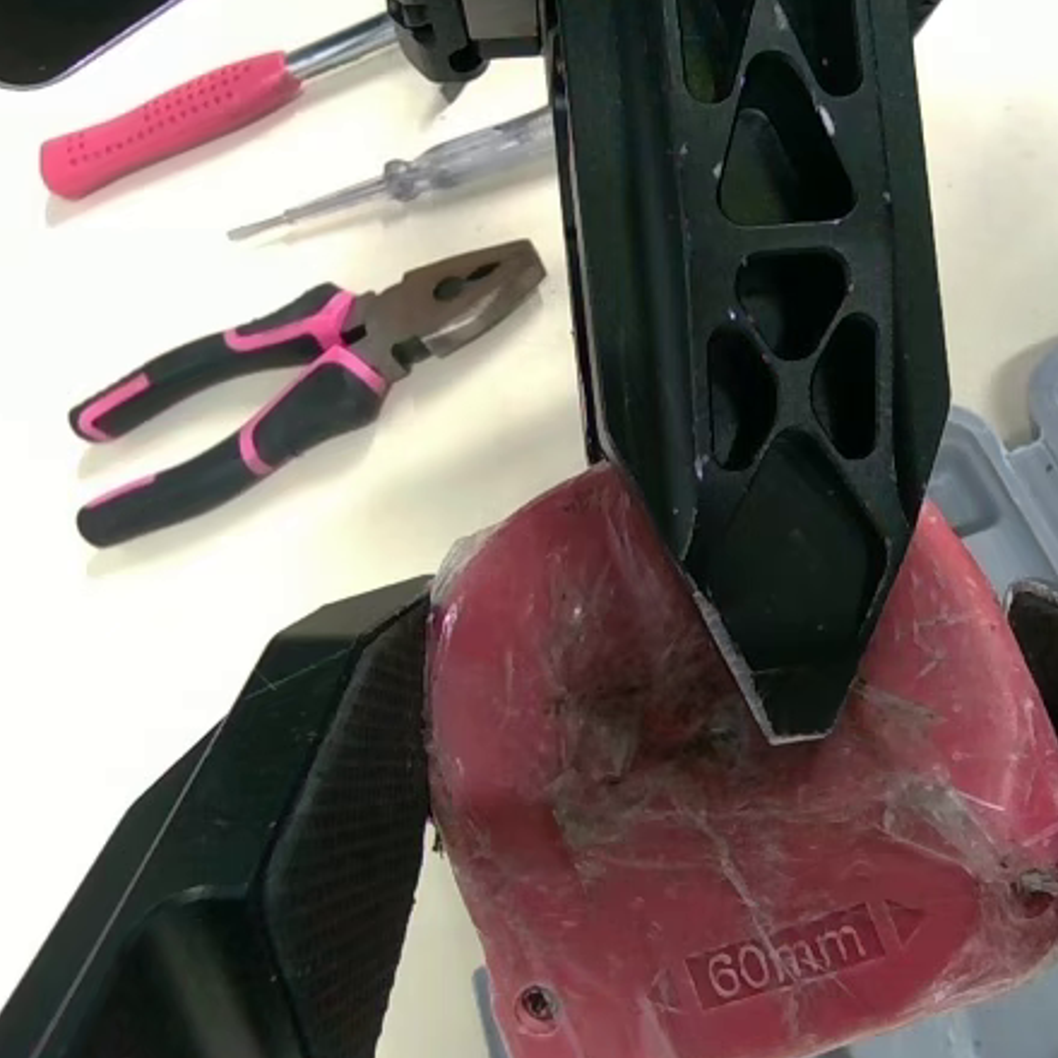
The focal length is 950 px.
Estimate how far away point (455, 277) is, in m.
0.270
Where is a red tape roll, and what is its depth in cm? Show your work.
Location: (597, 777)
Endpoints: (442, 842), (1026, 661)
Size in pixels = sqrt((1026 - 442)^2 + (842 - 661)^2) = 611 px
True size: about 5.4 cm
Depth = focal length * true size / size in pixels = 950 * 5.4 / 611 = 8.4 cm
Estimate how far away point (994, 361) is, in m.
0.229
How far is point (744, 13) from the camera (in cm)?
7.2
